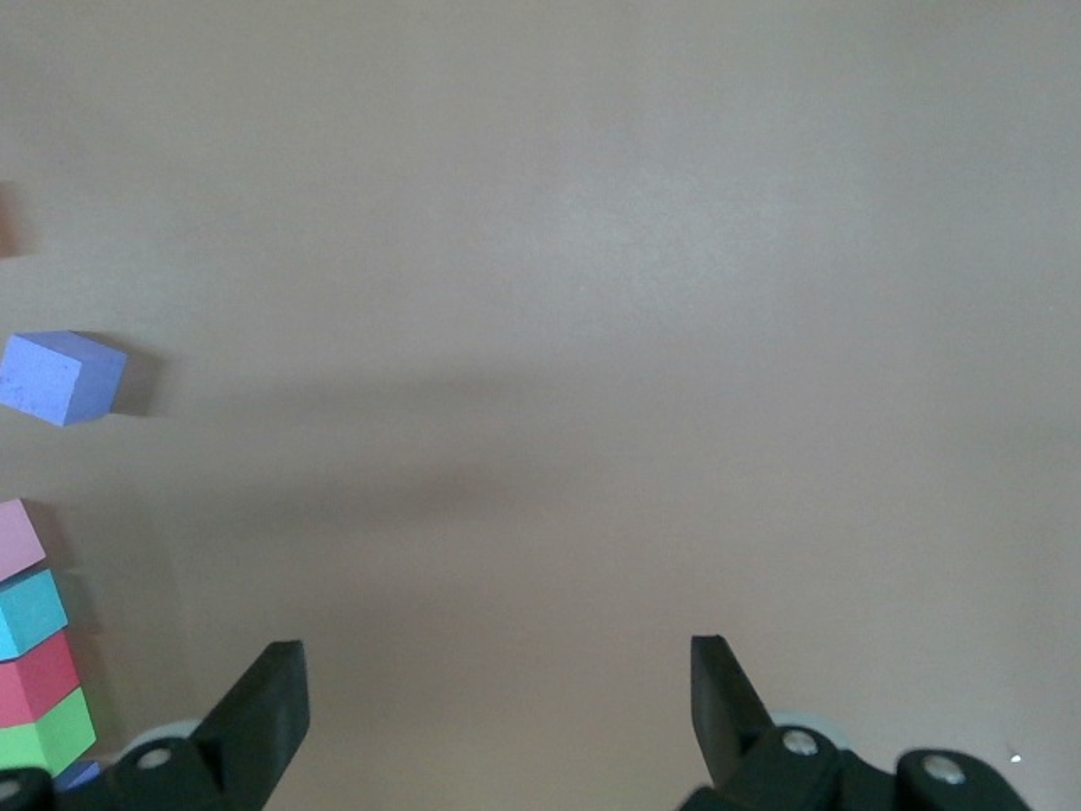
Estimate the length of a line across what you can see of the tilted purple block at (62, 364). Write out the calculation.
Physical span ~ 8.3 cm
Opposite edges: (44, 422), (73, 333)
Apparent span = sqrt((73 - 44)**2 + (422 - 333)**2) = 94 px
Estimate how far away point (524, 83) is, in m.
0.558
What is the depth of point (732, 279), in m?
0.586
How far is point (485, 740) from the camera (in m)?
0.658
